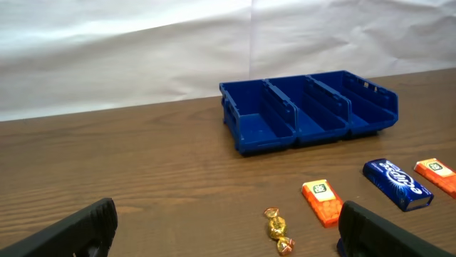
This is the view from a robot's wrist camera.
The gold candy: nearer than 9 cm to the end effector's fingertips?
[a] No
[b] Yes
[a]
Please report the left/right offset of the orange box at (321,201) from the gripper.
[a] right by 11.7 cm
[b] left by 11.7 cm
[a]
Distance the end effector must still advance to draw even with the blue bar?
[a] 17.9 cm
[b] 8.6 cm
[a]
Is the blue bar to the gripper's left or to its right?
[a] right
[b] left
[a]
How far must I push the gripper forward so the fingertips line up with the orange box?
[a] 29.7 cm
[b] 55.2 cm
[c] 16.0 cm
[d] 8.6 cm
[c]
